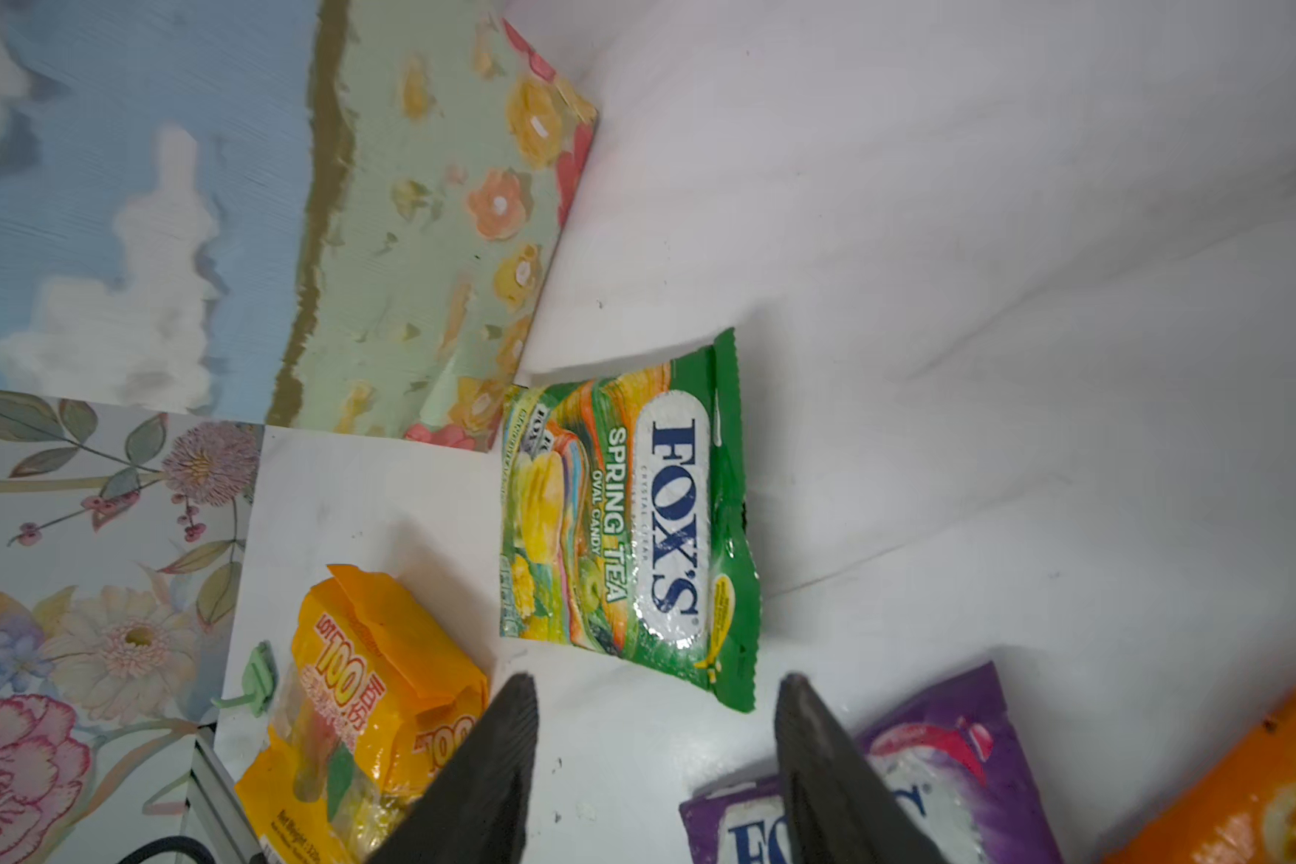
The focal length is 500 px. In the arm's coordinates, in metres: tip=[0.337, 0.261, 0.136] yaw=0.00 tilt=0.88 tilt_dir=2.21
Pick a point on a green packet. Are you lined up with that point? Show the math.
Green packet: at (628, 564)
Going straight down, the gripper lands at: (828, 613)
Gap right in the image ≈ -0.075 m
Gap up in the image ≈ 0.016 m
Image right, in the arm's axes = (cos(yaw), sin(yaw)) = (cos(0.00), sin(0.00)) = (1.000, 0.000)
Image up, in the arm's axes = (-sin(yaw), cos(yaw)) = (0.000, 1.000)
Move = gap right × image right + gap up × image up = -0.075 × (1.000, 0.000) + 0.016 × (0.000, 1.000) = (-0.075, 0.016) m
Target = tip + move = (0.337, 0.261) + (-0.075, 0.016) = (0.262, 0.277) m
Distance to move = √((-0.075)² + 0.016²) = 0.077 m
Lined up (within 0.02 m)? 0.077 ≥ 0.02, so no
